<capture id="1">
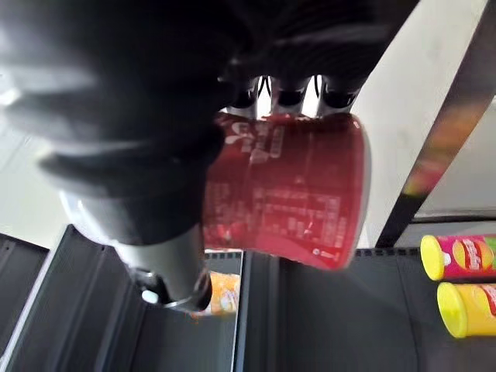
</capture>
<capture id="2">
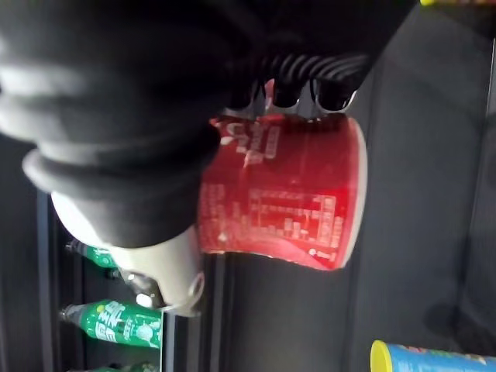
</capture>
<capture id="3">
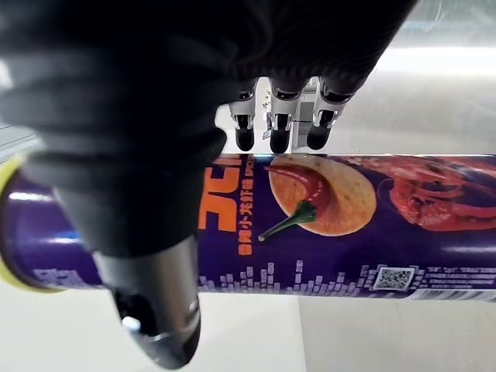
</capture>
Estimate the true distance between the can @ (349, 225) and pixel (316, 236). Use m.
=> About 0.015 meters
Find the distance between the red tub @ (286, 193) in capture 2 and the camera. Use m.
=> About 0.091 meters
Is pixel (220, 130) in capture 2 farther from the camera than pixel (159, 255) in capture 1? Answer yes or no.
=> Yes
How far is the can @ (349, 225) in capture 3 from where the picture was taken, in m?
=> About 0.098 meters
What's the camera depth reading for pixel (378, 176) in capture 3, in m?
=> About 0.108 meters
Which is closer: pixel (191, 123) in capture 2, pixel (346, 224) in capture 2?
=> Pixel (191, 123) in capture 2
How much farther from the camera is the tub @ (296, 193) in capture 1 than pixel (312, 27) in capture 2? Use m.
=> 0.028 meters
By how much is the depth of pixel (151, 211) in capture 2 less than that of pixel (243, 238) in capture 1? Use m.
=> 0.035 meters
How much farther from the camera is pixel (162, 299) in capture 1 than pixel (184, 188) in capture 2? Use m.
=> 0.021 meters
